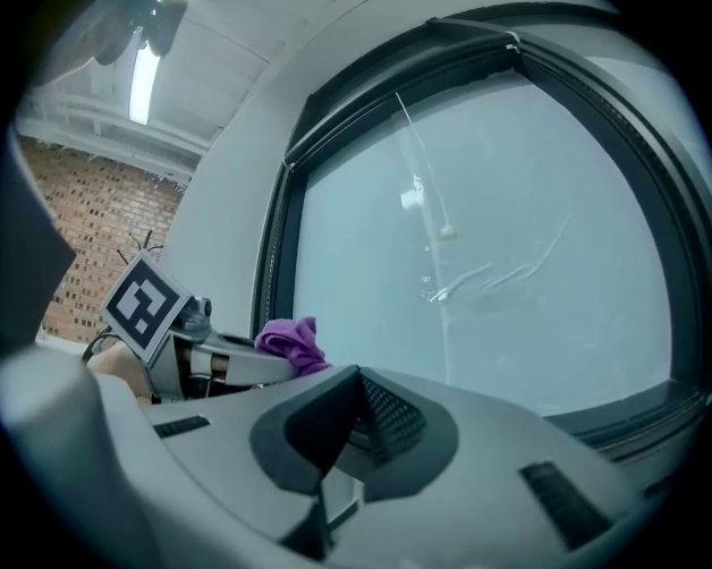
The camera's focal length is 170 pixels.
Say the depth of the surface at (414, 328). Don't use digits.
Twenty-six centimetres.
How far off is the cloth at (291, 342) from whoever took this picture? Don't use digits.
Sixteen centimetres.
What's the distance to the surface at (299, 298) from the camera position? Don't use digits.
Forty-seven centimetres.
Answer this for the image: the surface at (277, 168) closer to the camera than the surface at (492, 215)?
No.
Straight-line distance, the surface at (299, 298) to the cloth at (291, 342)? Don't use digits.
Thirty-two centimetres.
